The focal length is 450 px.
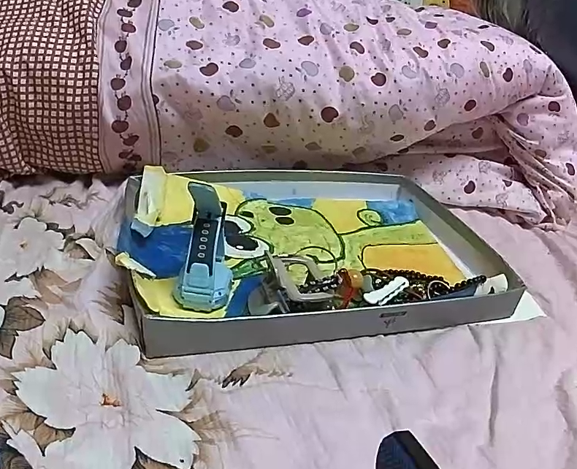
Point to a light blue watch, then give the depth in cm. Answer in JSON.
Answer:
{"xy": [204, 268], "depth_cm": 32.3}

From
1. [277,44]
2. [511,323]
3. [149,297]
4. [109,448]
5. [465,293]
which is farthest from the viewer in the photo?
[277,44]

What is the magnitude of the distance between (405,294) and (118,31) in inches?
16.41

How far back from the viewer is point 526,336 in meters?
0.371

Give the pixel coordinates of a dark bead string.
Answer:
(427, 278)

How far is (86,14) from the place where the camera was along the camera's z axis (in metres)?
0.440

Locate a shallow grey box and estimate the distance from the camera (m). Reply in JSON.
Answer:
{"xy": [328, 323], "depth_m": 0.313}

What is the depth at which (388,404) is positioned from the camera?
0.276 m

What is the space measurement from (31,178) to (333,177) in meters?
0.387

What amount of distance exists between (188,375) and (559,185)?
593mm

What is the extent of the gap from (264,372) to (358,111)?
33.5 centimetres

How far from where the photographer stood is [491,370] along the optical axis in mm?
321

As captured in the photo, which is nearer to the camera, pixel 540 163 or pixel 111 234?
pixel 111 234

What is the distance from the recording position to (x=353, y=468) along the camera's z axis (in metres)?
0.226

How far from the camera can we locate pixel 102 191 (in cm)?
50.0

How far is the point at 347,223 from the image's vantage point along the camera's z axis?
503 millimetres

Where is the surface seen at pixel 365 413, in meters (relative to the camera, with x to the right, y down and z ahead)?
(0.053, 0.109, 0.266)

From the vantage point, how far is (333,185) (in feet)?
1.815

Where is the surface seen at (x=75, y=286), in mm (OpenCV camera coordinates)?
(-170, 39, 329)

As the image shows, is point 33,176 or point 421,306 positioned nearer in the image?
point 421,306
